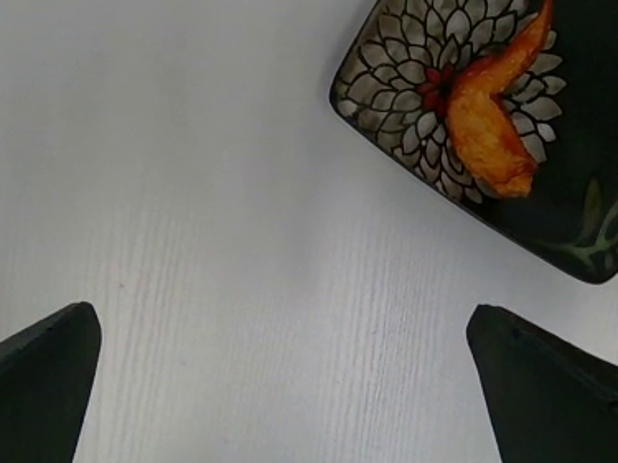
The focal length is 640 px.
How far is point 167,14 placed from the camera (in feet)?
1.183

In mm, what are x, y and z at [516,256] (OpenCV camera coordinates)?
(121, 14, 376)

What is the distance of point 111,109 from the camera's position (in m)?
0.362

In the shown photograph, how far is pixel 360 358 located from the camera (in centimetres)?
37.5

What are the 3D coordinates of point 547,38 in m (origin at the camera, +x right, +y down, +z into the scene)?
(0.133, -0.107, 0.360)

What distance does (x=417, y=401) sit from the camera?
378 mm

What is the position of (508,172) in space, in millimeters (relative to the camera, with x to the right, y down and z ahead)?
(106, -31, 343)

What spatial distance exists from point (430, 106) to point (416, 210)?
5.9 centimetres

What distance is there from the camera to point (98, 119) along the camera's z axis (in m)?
0.362

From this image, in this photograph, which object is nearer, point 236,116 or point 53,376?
point 53,376

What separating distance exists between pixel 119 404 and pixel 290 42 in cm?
23.1

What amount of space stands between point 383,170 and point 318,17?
0.308 feet

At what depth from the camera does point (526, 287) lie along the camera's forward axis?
1.237ft

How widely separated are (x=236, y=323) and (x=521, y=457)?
26.2 centimetres

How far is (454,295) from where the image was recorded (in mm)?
376

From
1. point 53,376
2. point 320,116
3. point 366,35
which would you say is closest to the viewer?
point 53,376

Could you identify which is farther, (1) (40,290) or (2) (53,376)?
(1) (40,290)

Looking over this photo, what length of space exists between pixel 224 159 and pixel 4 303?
0.500 feet

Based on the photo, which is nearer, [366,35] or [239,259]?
[366,35]

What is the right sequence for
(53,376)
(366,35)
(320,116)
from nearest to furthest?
(53,376)
(366,35)
(320,116)

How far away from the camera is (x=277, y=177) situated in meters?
0.368

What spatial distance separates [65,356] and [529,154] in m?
0.286

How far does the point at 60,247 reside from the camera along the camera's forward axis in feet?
1.196
